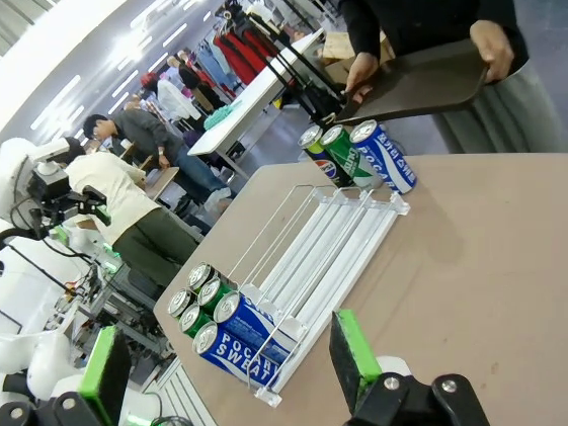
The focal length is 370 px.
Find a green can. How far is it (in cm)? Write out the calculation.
Location: (193, 319)
Endpoints: (182, 331), (202, 311)
Size in the image = sqrt((202 - 182)^2 + (331 - 311)^2) = 28 px
Real size: about 4.3 cm
Distance = focal length * real size / size in the image = 370 * 4.3 / 28 = 56.8 cm
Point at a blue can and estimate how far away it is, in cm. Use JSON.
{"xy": [371, 140], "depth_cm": 53.5}
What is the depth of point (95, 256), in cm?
284.0
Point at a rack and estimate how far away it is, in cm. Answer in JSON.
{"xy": [326, 231], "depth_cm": 67.6}
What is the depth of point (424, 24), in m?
0.75
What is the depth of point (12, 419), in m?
0.09
